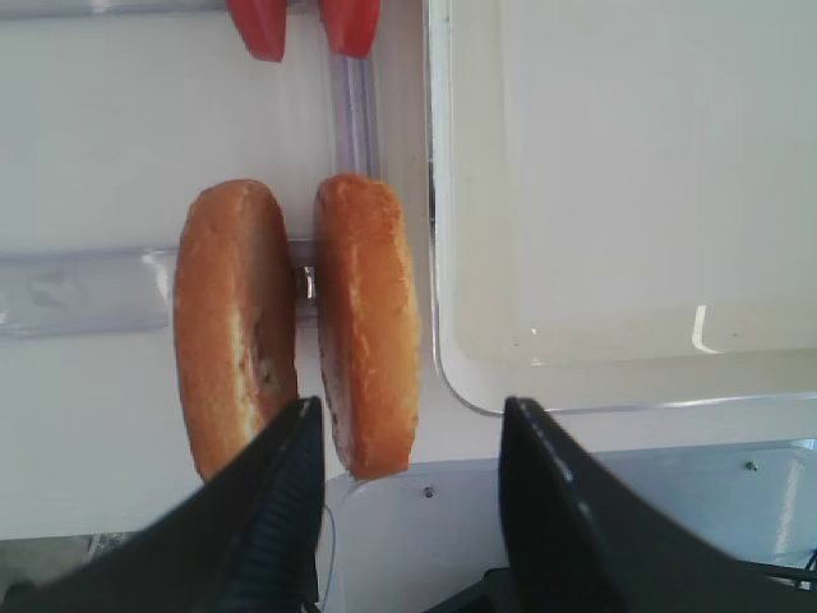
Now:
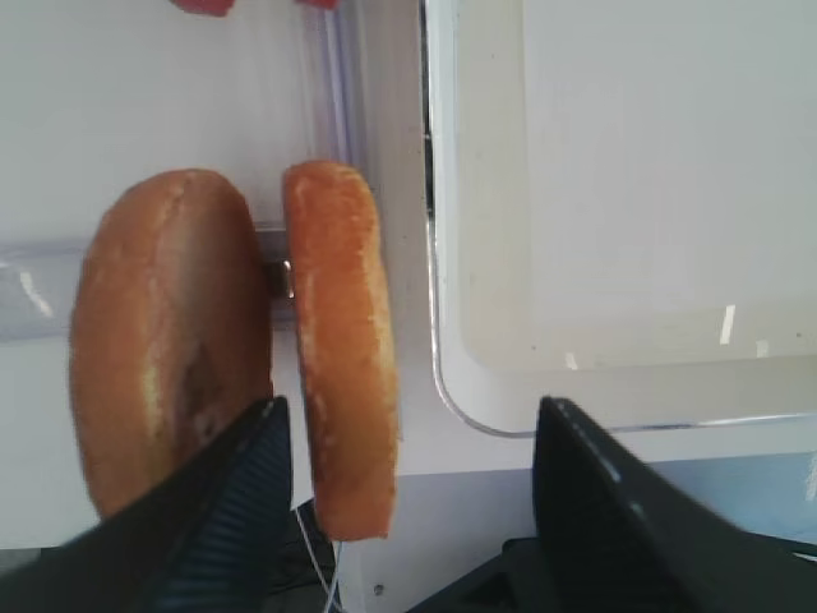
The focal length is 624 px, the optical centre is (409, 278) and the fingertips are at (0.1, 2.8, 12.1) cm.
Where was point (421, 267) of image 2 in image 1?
[423, 273]
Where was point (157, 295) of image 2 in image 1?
[238, 262]
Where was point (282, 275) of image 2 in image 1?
[304, 278]
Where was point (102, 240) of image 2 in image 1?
[194, 223]
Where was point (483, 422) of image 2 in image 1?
[476, 404]
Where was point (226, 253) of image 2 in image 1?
[273, 247]
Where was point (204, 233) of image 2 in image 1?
[262, 227]
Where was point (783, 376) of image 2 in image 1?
[725, 368]
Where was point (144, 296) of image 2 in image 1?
[230, 262]
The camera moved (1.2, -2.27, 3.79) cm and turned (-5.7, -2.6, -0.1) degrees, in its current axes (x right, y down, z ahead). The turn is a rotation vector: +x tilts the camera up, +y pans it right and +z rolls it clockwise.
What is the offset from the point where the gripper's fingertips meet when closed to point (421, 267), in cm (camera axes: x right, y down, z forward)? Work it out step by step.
Same point in image 1: (423, 273)
Lens distortion: small
With the camera's turn undone = (423, 273) rotated by (5.7, 2.6, 0.1) degrees = (452, 211)
Disparity in y = 211 - 267 = -56 px
Pixels from centre = 211 - 278 = -67 px
Depth = (focal length × move down - pixels from centre × move ahead) / disparity = (624 × (-2.27) - (-67) × 3.79) / (-56) = (-1416.48 - (-253.93)) / (-56) = -1162.55 / (-56) = 20.8 cm
Right of the camera = (x - centre x) × depth / focal length = (421 - 409) × 20.8 / 624 = 0.4 cm
Down from the camera = (y - centre y) × depth / focal length = (267 - 278) × 20.8 / 624 = -0.4 cm
From the fingertips = (right, down, depth) - fingertips = (0.4, -0.4, 20.8) - (0.1, 2.8, 12.1) = (0.3, -3.2, 8.7) cm
Between the fingers? no
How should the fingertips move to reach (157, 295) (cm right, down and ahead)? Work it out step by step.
Same point in image 1: (238, 262)
Lens distortion: small
With the camera's turn undone = (238, 262) rotated by (5.7, 2.6, 0.1) degrees = (267, 200)
Disparity in x = 267 - 157 = 110 px
Pixels from centre = 267 - 409 = -142 px
Depth = (focal length × move right - pixels from centre × move ahead) / disparity = (624 × 1.2 - (-142) × 3.79) / 110 = (748.8 - (-538.18)) / 110 = 1286.98 / 110 = 11.7 cm
Right of the camera = (x - centre x) × depth / focal length = (157 - 409) × 11.7 / 624 = -4.7 cm
Down from the camera = (y - centre y) × depth / focal length = (295 - 278) × 11.7 / 624 = 0.3 cm
From the fingertips = (right, down, depth) - fingertips = (-4.7, 0.3, 11.7) - (0.1, 2.8, 12.1) = (-4.8, -2.5, -0.4) cm
Between the fingers? no
